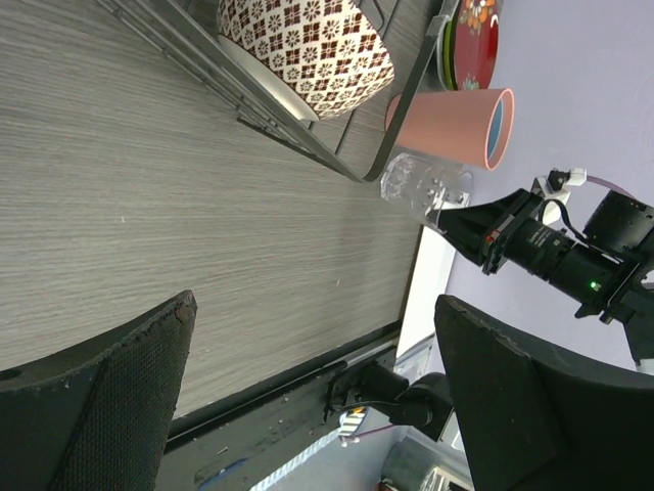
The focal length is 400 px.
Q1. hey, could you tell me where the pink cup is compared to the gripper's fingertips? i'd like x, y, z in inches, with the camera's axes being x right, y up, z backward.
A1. (5.6, 5.6, -10.5)

